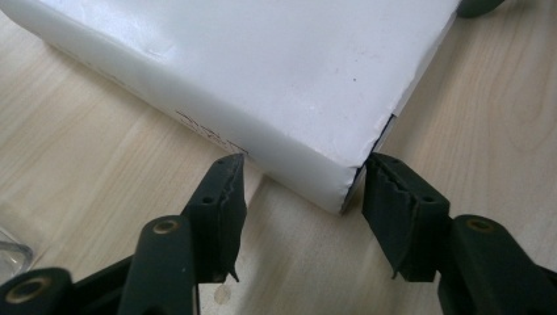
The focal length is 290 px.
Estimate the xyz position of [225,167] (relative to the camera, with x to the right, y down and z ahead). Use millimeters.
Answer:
(-16, 3, 84)

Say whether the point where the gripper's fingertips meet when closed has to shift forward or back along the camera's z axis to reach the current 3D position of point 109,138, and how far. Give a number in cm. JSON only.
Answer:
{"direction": "forward", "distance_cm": 2.6}

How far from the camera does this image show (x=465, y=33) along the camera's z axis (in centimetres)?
13.8

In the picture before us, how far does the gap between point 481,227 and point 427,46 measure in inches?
2.16

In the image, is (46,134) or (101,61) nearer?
(101,61)

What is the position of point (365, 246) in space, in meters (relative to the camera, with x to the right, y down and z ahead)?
(0.032, 0.033, 0.105)

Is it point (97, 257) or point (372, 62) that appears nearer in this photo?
point (372, 62)

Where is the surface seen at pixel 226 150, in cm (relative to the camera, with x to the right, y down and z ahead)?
(-2.2, -0.3, 11.9)

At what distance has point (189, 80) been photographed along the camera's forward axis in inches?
3.58

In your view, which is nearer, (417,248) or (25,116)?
(417,248)

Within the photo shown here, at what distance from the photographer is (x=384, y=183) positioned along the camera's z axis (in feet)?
0.262

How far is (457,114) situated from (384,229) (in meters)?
0.074

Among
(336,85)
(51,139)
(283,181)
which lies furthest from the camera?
(51,139)

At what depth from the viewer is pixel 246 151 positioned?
9.4cm

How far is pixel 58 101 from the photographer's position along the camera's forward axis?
15.3cm

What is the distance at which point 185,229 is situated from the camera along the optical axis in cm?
6.4

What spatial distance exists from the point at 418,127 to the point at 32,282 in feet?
0.429

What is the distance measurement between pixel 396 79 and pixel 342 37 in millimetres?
22

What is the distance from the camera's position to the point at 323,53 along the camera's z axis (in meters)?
0.088

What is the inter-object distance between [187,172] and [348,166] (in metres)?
0.078

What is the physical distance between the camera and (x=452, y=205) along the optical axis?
0.352ft

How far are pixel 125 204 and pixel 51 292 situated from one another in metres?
0.078

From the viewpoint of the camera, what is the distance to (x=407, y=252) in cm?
6.8

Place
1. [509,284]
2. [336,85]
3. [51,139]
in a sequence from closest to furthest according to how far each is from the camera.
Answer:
[509,284], [336,85], [51,139]

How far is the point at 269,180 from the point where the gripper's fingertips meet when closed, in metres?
0.015

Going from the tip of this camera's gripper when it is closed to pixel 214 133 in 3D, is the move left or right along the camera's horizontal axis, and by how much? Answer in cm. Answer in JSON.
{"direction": "left", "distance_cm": 3.2}

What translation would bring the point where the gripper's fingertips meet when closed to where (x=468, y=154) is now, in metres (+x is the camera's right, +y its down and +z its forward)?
(0.067, -0.009, 0.001)
